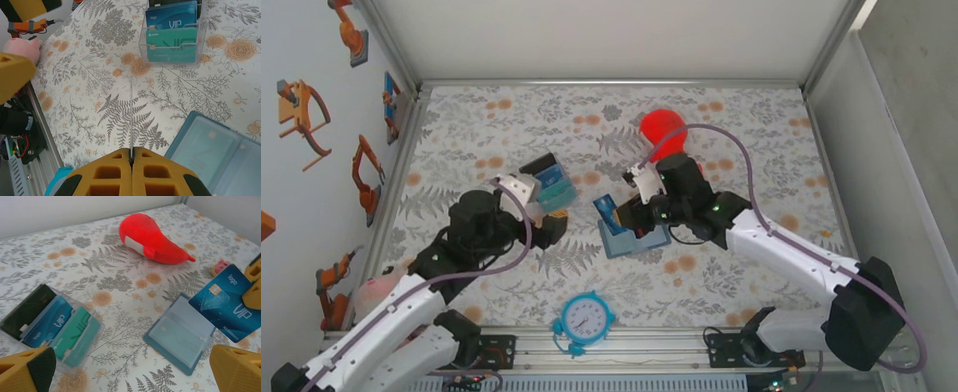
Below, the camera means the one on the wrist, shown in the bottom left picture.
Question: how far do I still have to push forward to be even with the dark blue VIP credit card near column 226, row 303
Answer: 0.074 m

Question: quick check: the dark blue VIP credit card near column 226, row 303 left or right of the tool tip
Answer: right

